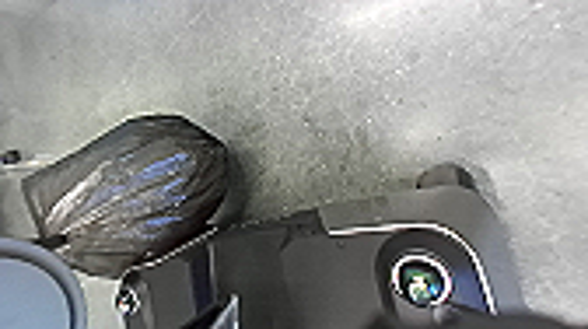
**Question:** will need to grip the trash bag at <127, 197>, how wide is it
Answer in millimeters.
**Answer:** 224 mm

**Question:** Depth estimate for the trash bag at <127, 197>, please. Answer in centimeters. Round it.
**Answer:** 54 cm

